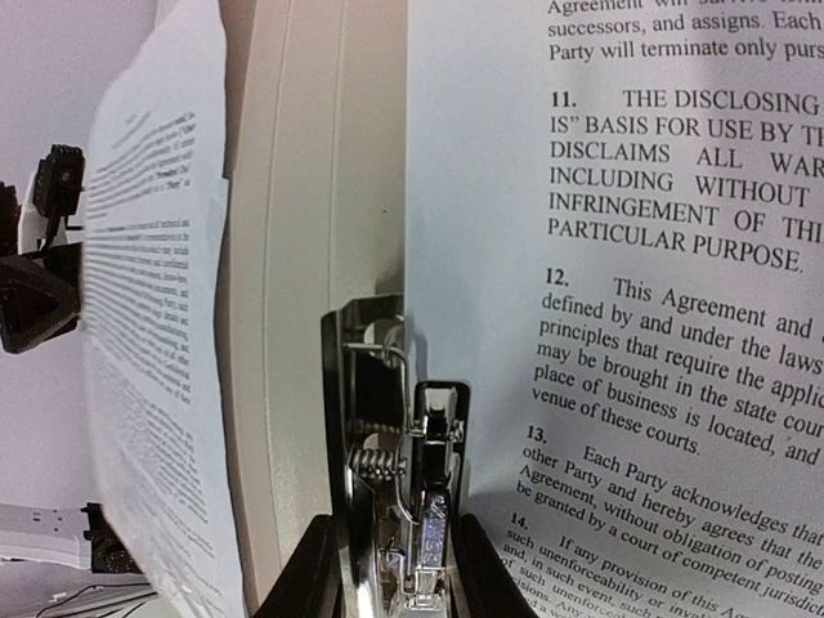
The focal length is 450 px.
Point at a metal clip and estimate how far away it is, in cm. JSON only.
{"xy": [393, 440], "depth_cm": 9.6}
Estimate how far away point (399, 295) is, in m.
0.100
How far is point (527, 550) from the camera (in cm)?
8.6
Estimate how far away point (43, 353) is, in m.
0.494
